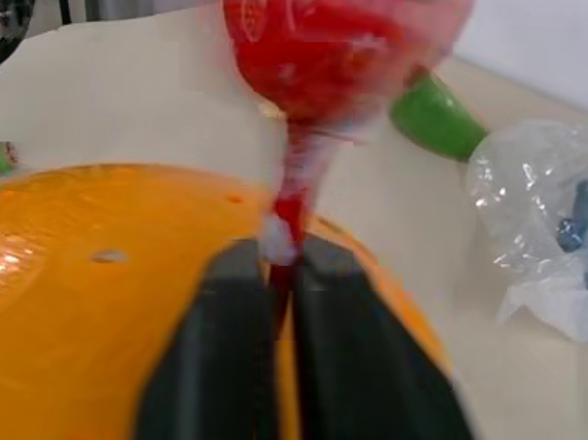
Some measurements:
How far into the scene is pixel (x=269, y=11), counting from the camera? Use millimetres.
85 mm
How far does pixel (x=19, y=319) sit from pixel (x=125, y=199)? Use millimetres.
41 mm
At what distance from the camera does pixel (x=67, y=251) appear? Use millimetres.
124 mm
